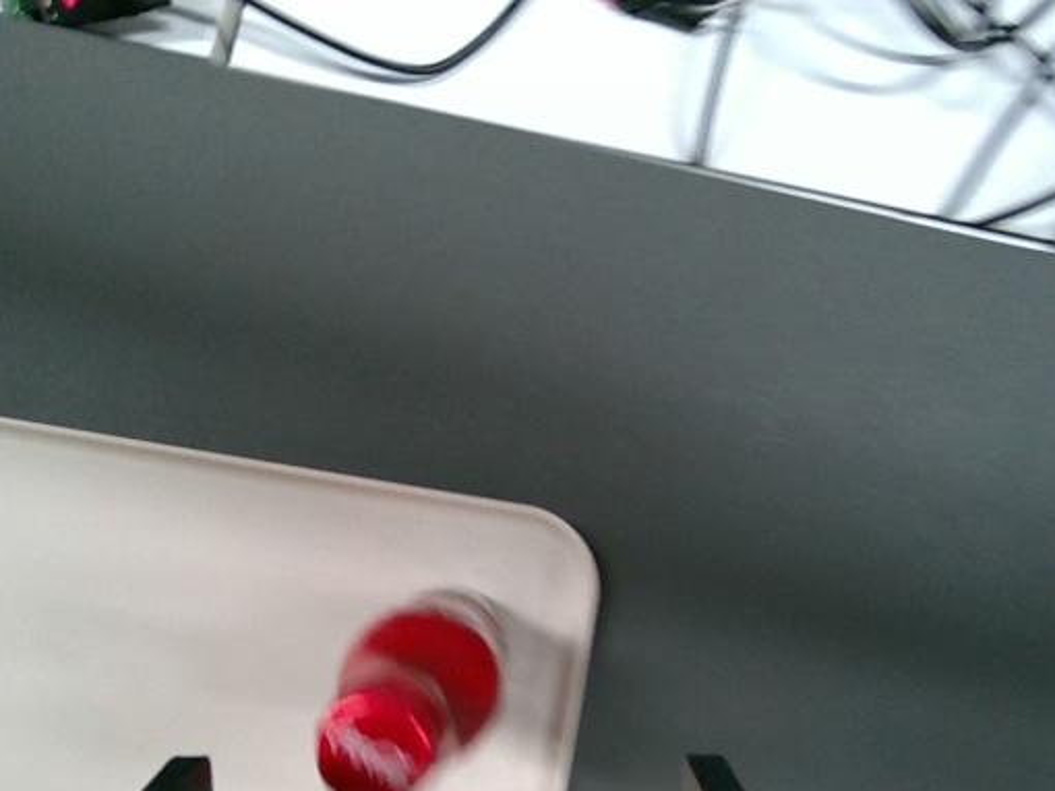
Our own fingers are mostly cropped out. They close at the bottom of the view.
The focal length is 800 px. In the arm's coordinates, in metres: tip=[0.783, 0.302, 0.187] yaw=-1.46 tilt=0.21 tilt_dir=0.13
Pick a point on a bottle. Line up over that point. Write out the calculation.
Bottle: at (383, 742)
Going straight down, the gripper lands at: (454, 720)
Offset right in the picture ≈ -0.016 m
Offset up in the picture ≈ -0.001 m
Picture right, in the arm's axes = (cos(yaw), sin(yaw)) = (cos(-1.46), sin(-1.46)) = (0.111, -0.994)
Picture up, in the arm's axes = (-sin(yaw), cos(yaw)) = (0.994, 0.111)
Move = offset right * picture right + offset up * picture up = -0.016 * (0.111, -0.994) + (-0.001) * (0.994, 0.111) = (-0.003, 0.016) m
New position = tip + move = (0.783, 0.302) + (-0.003, 0.016) = (0.780, 0.318) m
Distance to move = sqrt((-0.003)^2 + 0.016^2) = 0.016 m
Lined up before the move (within 0.02 m)? 0.016 < 0.02, so yes
